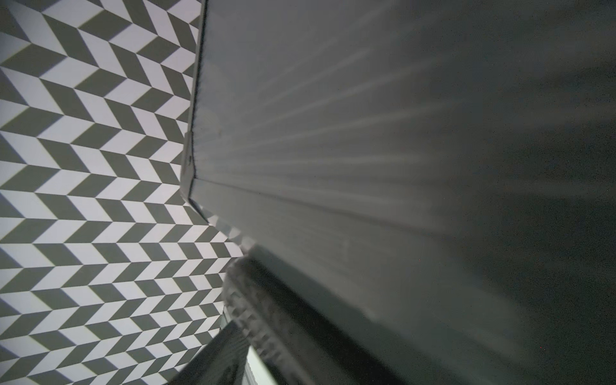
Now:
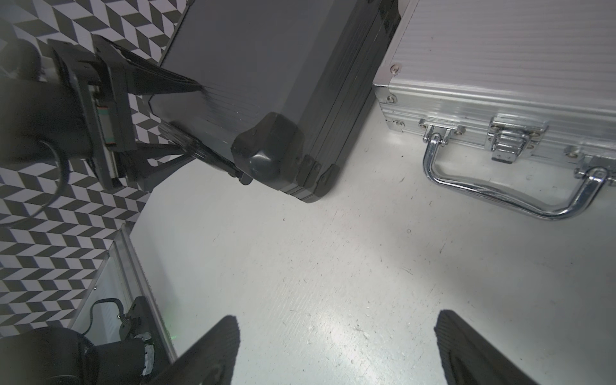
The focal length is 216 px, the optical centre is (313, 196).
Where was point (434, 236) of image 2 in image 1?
out of view
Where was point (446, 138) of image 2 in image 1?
out of view
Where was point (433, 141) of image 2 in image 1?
out of view
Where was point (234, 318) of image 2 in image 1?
moved
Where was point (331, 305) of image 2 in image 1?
out of view
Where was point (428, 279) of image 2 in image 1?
out of view
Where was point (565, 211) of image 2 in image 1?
out of view
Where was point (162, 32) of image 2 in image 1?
out of view
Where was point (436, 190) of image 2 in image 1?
out of view
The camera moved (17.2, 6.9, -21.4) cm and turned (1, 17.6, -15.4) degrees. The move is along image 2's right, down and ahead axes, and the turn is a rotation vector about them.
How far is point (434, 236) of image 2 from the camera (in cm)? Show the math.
In image 1: out of view, so can't triangulate
Depth: about 18.2 cm
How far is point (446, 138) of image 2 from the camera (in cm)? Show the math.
In image 1: out of view, so can't triangulate
Depth: about 17.5 cm
